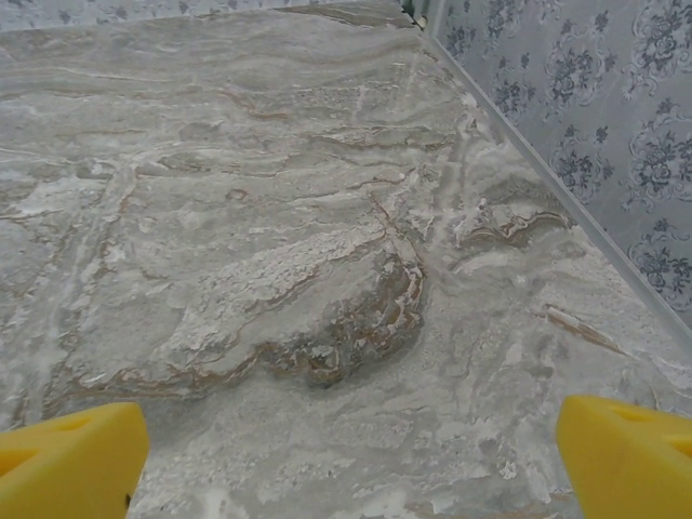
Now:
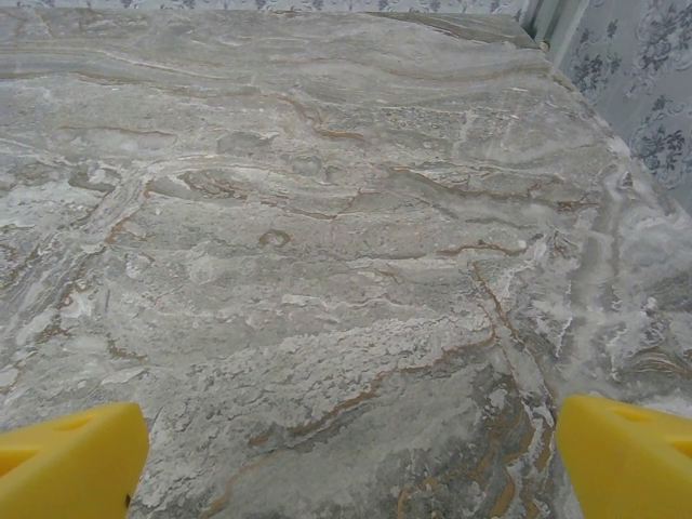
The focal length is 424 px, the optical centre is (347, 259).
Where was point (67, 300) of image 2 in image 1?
[106, 252]
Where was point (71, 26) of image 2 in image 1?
[28, 48]
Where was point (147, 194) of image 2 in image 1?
[138, 176]
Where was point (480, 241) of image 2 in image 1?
[374, 178]
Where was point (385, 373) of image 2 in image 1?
[320, 263]
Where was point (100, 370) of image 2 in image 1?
[142, 288]
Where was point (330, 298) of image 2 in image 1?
[280, 226]
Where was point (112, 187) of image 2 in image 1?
[111, 175]
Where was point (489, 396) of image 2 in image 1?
[384, 266]
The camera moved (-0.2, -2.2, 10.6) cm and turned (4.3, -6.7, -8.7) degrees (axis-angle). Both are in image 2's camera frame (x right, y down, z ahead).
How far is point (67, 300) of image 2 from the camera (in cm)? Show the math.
Same point in image 1: (106, 252)
Lens distortion: small
With the camera's turn undone = (106, 252) rotated by (-4.3, 6.7, 8.7) degrees = (169, 253)
Shift in x = 169 - 67 = 102 px
Pixels from centre = 169 - 347 = -178 px
Depth = (focal length × move right - pixels from centre × move ahead) / shift = (424 × (-0.2) - (-178) × 10.6) / 102 = (-84.8 - (-1886.8)) / 102 = 1802 / 102 = 17.7 cm
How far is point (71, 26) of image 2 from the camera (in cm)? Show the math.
Same point in image 1: (28, 48)
Lens distortion: small
With the camera's turn undone = (28, 48) rotated by (-4.3, 6.7, 8.7) degrees = (137, 62)
Shift in x = 137 - 71 = 66 px
Pixels from centre = 137 - 347 = -210 px
Depth = (focal length × move right - pixels from centre × move ahead) / shift = (424 × (-0.2) - (-210) × 10.6) / 66 = (-84.8 - (-2226)) / 66 = 2141.2 / 66 = 32.4 cm
